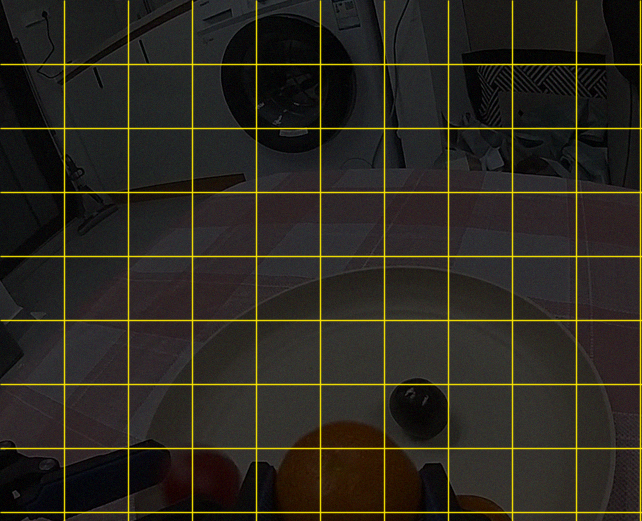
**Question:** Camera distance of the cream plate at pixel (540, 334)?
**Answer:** about 7.0 inches

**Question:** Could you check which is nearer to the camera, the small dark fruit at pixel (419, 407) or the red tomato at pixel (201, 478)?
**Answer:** the red tomato

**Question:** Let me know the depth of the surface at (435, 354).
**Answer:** about 8.0 inches

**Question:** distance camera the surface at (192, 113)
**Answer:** about 66.8 inches

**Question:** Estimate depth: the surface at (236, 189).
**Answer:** about 19.7 inches

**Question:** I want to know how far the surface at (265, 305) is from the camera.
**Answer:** about 9.3 inches

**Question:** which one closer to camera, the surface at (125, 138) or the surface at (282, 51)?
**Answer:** the surface at (282, 51)

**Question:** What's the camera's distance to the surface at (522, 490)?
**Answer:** about 5.3 inches

